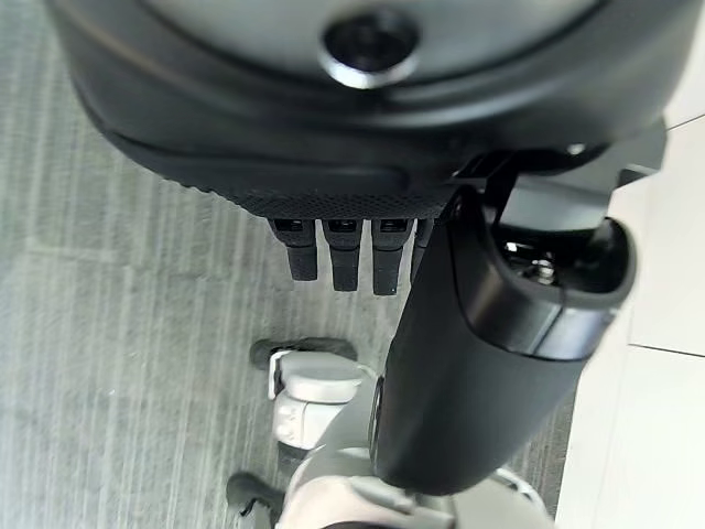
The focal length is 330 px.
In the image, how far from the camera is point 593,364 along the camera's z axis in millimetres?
701

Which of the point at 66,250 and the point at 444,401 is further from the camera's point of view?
the point at 66,250

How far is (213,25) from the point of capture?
4.1 cm

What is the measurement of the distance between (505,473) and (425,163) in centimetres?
13.4

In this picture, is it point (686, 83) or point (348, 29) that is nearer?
point (348, 29)

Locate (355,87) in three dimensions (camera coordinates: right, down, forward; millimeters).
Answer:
(-2, -26, 47)

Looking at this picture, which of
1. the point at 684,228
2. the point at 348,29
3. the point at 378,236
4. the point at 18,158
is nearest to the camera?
the point at 348,29

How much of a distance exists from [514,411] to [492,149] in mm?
47

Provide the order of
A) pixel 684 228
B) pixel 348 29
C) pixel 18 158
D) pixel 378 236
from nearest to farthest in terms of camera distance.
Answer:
pixel 348 29
pixel 378 236
pixel 18 158
pixel 684 228

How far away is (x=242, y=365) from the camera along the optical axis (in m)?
0.57

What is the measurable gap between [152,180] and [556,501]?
3.277 feet

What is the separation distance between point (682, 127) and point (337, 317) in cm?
70.7

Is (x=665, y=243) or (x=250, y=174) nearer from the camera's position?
(x=250, y=174)

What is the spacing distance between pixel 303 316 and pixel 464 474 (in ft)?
1.70

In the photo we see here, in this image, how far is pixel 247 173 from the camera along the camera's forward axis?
0.205ft

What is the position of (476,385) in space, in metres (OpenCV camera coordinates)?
(0.020, 0.019, 0.061)

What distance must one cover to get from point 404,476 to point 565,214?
0.07m

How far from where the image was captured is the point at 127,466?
54.6 cm

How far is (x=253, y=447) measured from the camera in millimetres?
584

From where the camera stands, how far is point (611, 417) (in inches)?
25.37

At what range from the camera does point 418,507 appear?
9.6 cm

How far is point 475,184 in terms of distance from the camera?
6.3cm

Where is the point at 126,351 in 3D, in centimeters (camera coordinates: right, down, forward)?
(-38.0, 11.5, 52.8)
